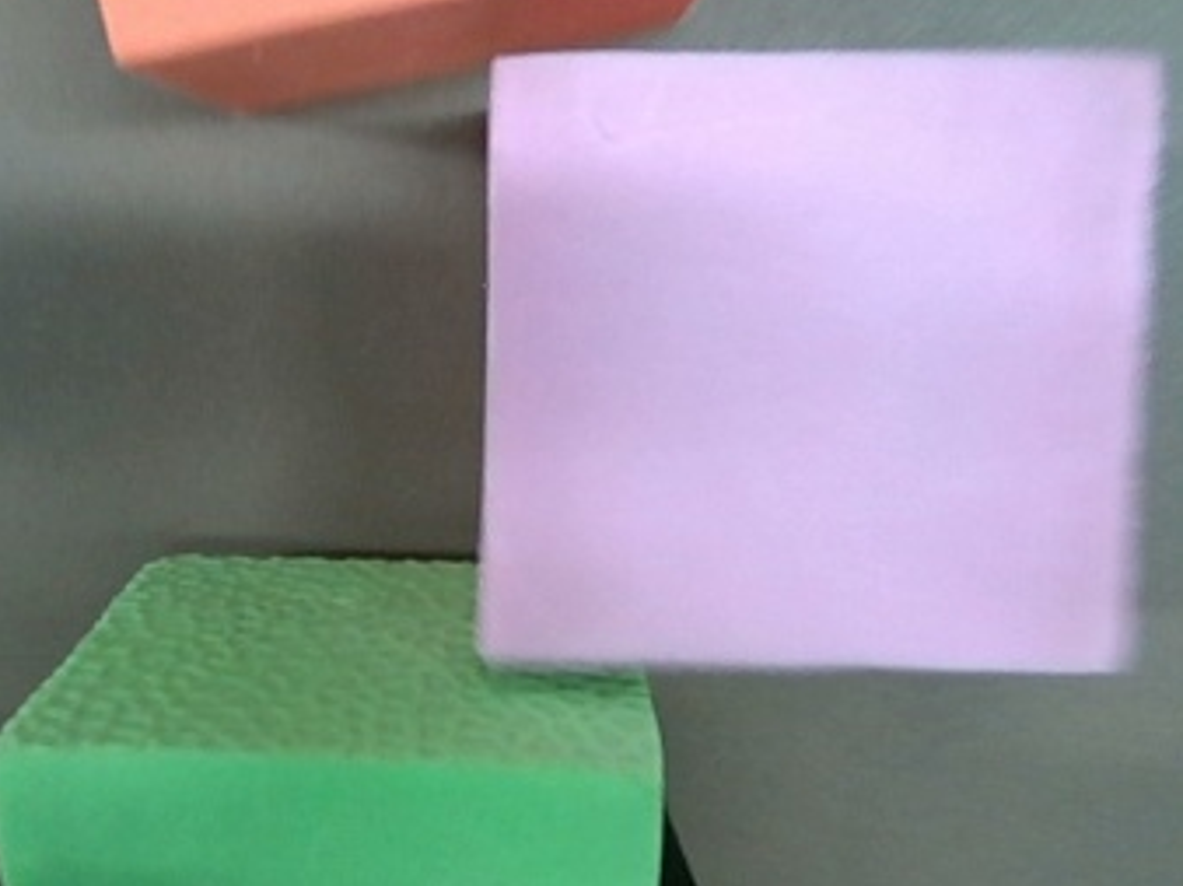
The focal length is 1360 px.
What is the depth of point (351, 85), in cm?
17.7
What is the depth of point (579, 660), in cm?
13.2
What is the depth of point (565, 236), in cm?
12.9
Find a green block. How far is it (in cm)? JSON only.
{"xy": [323, 863], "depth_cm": 12.4}
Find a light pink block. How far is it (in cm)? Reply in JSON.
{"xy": [820, 302], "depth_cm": 12.8}
